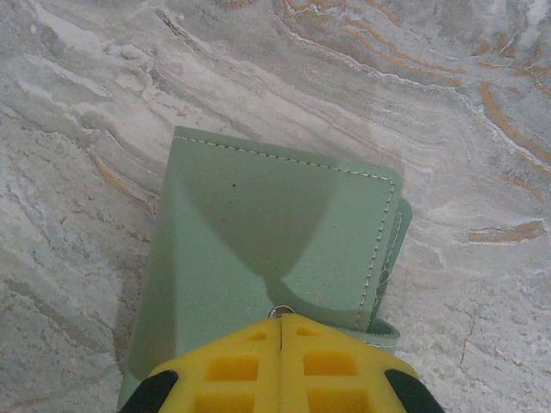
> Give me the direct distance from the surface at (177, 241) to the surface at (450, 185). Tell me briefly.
Measured in 3D, the distance from the surface at (177, 241) to the surface at (450, 185) is 9.1 cm.
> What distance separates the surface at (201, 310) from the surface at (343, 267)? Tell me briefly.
The surface at (343, 267) lies at a distance from the surface at (201, 310) of about 4.6 cm.
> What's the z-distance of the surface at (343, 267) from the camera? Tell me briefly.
The distance between the lens and the surface at (343, 267) is 9.9 cm.
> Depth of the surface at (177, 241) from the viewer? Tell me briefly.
The camera sees the surface at (177, 241) at a depth of 10.3 cm.
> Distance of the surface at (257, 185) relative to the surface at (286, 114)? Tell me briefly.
The 3D distance between the surface at (286, 114) and the surface at (257, 185) comes to 3.0 cm.
